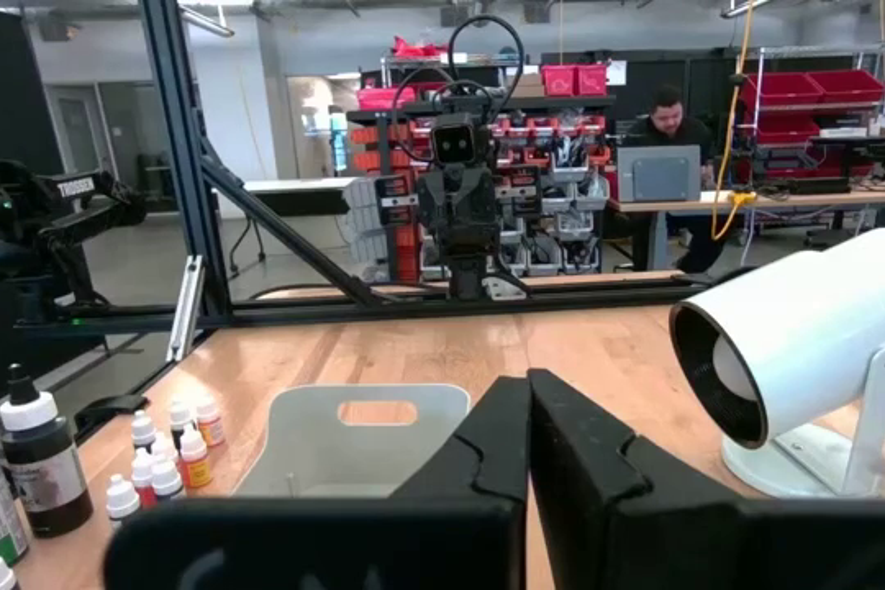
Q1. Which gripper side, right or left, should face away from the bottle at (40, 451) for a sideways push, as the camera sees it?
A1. right

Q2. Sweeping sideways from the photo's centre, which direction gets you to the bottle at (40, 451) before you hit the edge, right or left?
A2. left

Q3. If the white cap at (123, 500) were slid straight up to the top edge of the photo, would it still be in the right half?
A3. no

